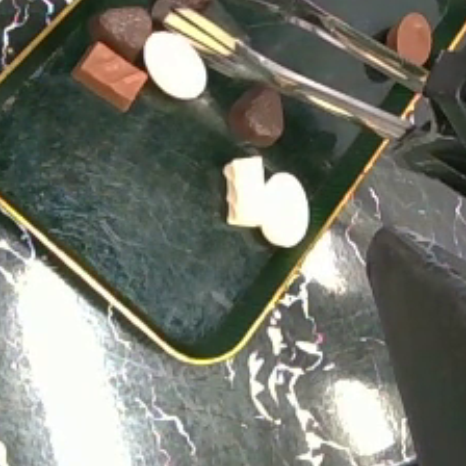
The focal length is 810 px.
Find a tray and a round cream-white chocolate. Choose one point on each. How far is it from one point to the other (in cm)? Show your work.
Tray: at (121, 194), depth ≈ 42.8 cm
Round cream-white chocolate: at (173, 61), depth ≈ 43.6 cm
Gap across the image ≈ 7.6 cm
Depth gap = 43.6 - 42.8 = 0.8 cm
Total distance = √(gap across the image² + depth gap²) = √(7.6² + 0.8²) = 7.6 cm
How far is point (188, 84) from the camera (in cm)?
43.6
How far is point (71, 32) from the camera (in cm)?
43.9
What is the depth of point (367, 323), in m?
0.461
